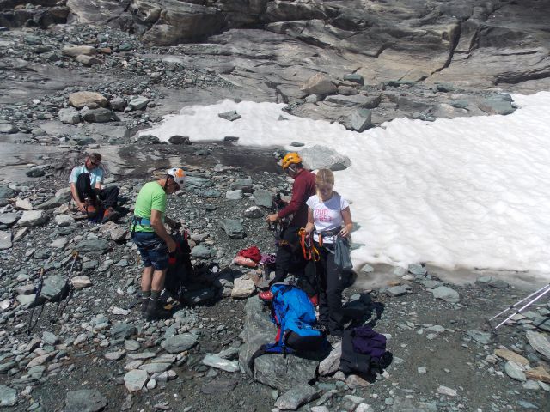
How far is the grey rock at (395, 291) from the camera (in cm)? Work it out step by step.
Edges: (386, 292), (407, 288)
Real size ≈ 35.4 cm
Size in the image = √((407 - 386)² + (292 - 288)²) = 21 px
Focal length ≈ 430 px
Distance from the camera = focal length × real size / size in the image = 430 × 35.4 / 21 = 724.9 cm
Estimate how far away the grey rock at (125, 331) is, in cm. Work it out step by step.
Edges: (110, 330), (137, 330)
Real size ≈ 40.5 cm
Size in the image = 137 - 110 = 27 px
Distance from the camera = focal length × real size / size in the image = 430 × 40.5 / 27 = 645.0 cm
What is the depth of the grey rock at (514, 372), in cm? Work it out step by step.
Edges: (504, 368), (526, 375)
Real size ≈ 28.2 cm
Size in the image = √((526 - 504)² + (375 - 368)²) = 23 px
Distance from the camera = focal length × real size / size in the image = 430 × 28.2 / 23 = 527.2 cm
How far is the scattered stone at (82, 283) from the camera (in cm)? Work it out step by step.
Edges: (70, 282), (91, 282)
Real size ≈ 35.9 cm
Size in the image = 91 - 70 = 21 px
Distance from the camera = focal length × real size / size in the image = 430 × 35.9 / 21 = 735.1 cm
